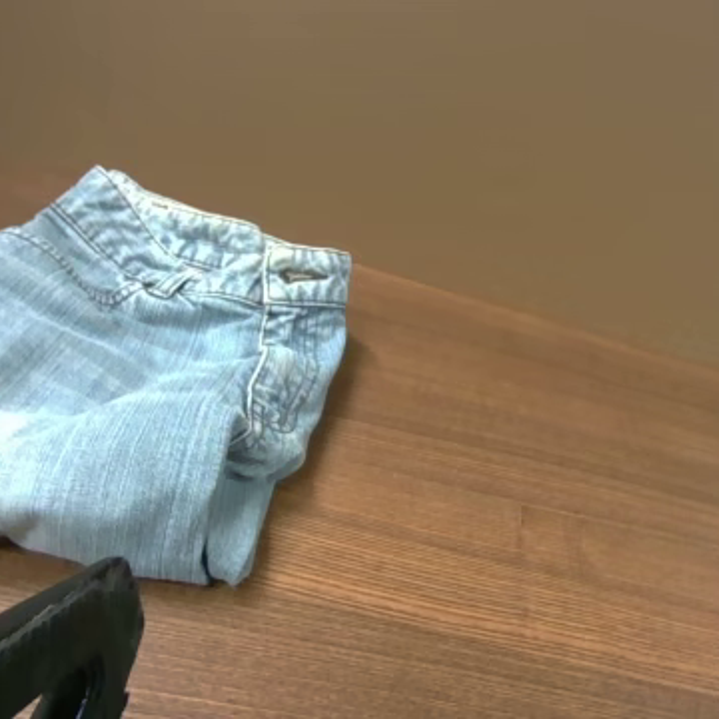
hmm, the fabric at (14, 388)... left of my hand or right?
left
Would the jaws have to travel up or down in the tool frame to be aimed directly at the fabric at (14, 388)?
down
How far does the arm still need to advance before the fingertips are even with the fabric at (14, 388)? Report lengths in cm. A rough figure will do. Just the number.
20
